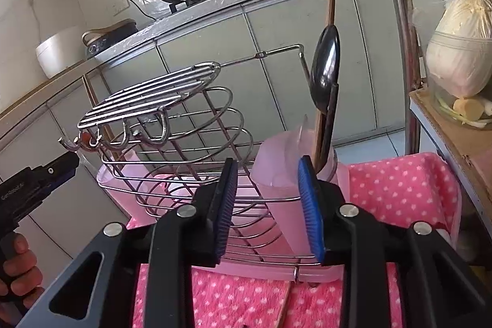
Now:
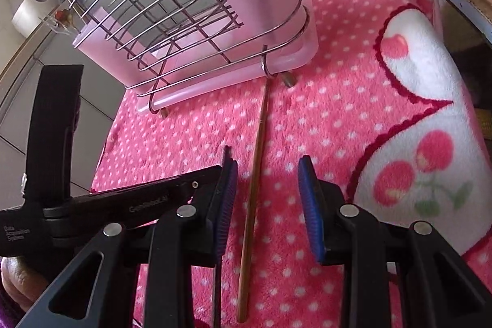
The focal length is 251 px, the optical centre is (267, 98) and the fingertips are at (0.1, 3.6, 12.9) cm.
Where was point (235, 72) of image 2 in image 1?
[265, 269]
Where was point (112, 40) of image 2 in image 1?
[135, 195]
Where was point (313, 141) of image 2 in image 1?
out of view
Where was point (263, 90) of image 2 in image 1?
[286, 283]
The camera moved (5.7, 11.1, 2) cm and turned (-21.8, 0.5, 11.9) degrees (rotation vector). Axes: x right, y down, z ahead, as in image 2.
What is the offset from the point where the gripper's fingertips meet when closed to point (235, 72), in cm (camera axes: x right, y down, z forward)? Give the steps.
Match in image 1: (265, 269)
Lens distortion: too large to triangulate
Depth ≈ 24.9 cm
Right of the camera = (x - centre x) × depth / focal length = (235 - 267) × 24.9 / 251 = -3.2 cm
Down from the camera = (y - centre y) × depth / focal length = (72 - 98) × 24.9 / 251 = -2.6 cm
Offset = (right, down, depth) - fingertips = (-3.2, -2.6, 24.9) - (0.1, 3.6, 12.9) = (-3.3, -6.2, 12.0) cm
Is that point where the fingertips would close? no
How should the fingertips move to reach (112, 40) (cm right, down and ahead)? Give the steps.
Match in image 1: (135, 195)
Lens distortion: too large to triangulate
Depth ≈ 25.5 cm
Right of the camera ≈ -18.7 cm
Down from the camera ≈ -7.0 cm
Offset = (right, down, depth) - fingertips = (-18.7, -7.0, 25.5) - (0.1, 3.6, 12.9) = (-18.8, -10.6, 12.6) cm
Is that point where the fingertips would close? no
